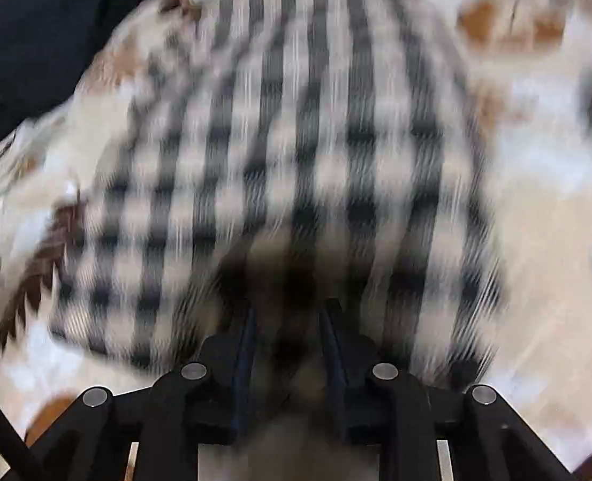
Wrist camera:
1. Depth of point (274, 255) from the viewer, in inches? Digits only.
4.5
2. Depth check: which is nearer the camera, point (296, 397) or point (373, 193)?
point (373, 193)
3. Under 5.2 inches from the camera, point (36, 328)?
no
